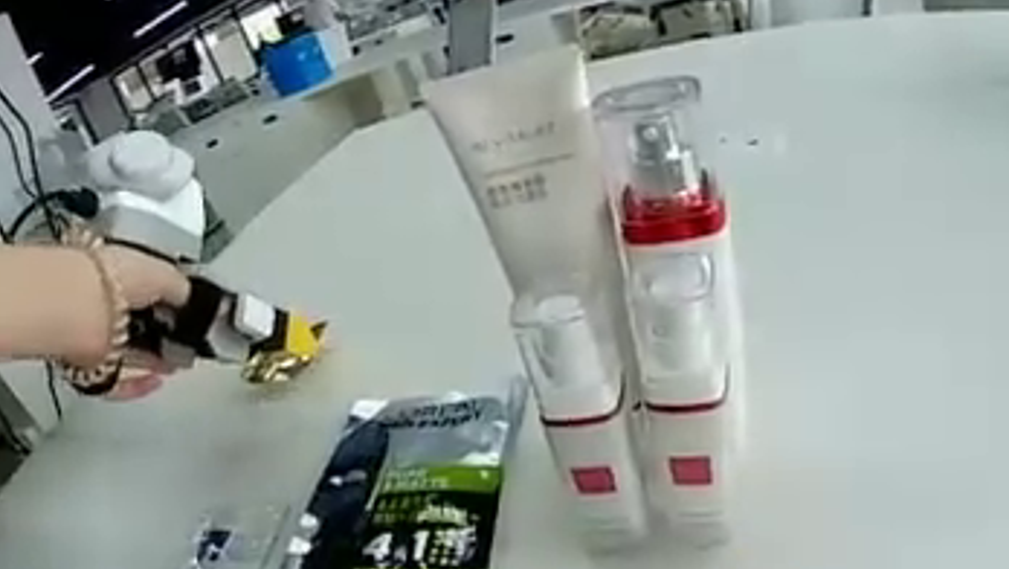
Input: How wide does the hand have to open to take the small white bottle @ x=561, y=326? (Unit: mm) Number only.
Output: 28
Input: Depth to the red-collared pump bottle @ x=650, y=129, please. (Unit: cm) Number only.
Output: 18.3
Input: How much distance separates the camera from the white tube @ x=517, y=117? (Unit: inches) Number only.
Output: 8.0
